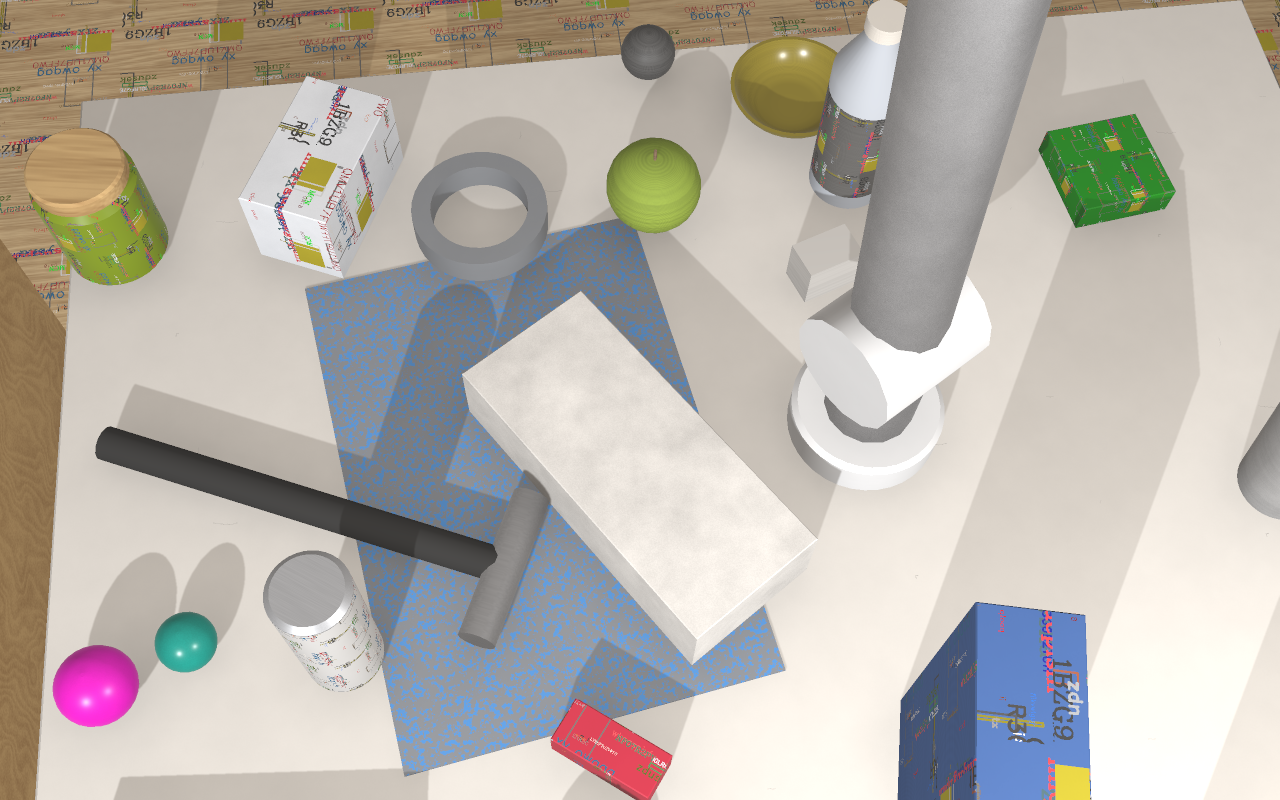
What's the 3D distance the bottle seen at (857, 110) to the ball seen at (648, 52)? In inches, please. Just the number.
8.2
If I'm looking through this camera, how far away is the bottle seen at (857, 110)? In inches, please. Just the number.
38.9
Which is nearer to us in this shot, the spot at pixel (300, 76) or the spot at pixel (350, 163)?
spot at pixel (350, 163)
